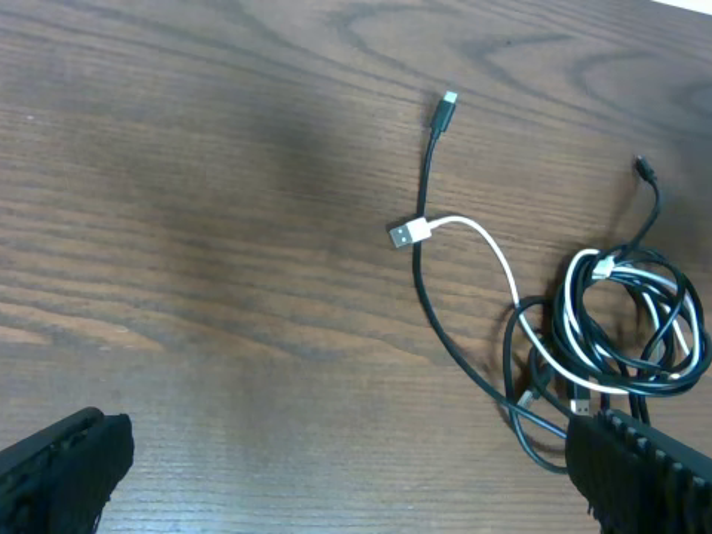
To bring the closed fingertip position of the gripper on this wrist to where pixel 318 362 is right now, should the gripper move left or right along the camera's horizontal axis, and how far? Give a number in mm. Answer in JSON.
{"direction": "left", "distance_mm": 21}

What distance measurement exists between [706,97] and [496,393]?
0.366 meters

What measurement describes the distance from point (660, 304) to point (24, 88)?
44.3 cm

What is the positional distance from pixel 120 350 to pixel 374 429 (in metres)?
0.152

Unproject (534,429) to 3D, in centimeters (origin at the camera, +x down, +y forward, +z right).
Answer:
(10.5, 31.2, 11.6)

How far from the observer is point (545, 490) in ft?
0.992

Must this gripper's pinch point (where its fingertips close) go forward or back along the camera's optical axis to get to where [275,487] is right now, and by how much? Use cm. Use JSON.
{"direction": "forward", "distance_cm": 17.1}

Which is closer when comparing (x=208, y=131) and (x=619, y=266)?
(x=208, y=131)

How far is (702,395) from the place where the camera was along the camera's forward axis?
34.9cm

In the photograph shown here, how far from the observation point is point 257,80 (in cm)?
33.4

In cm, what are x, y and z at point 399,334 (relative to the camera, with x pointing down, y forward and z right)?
(4.3, 30.8, 2.8)

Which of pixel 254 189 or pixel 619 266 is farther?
pixel 619 266

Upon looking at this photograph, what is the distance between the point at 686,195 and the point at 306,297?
1.081ft

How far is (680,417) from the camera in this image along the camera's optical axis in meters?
0.340

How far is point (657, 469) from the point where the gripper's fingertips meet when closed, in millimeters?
53

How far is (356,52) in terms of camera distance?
360mm

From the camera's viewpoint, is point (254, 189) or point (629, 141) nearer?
point (254, 189)

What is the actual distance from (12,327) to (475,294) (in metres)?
0.277

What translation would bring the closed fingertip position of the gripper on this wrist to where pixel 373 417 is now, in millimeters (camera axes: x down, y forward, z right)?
(57, 195, 12)

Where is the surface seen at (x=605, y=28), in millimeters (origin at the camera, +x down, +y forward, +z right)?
(-214, 431, 224)

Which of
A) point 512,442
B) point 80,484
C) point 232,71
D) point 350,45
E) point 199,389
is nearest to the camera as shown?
point 80,484

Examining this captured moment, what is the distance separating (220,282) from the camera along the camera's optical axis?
290 millimetres

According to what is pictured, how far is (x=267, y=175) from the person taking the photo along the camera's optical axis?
31.6cm

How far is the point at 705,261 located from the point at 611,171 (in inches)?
4.08

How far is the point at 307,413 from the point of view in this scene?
28.2 centimetres

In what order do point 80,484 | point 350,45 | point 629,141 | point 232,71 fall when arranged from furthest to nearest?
point 629,141
point 350,45
point 232,71
point 80,484

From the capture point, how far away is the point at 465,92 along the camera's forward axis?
37.4cm
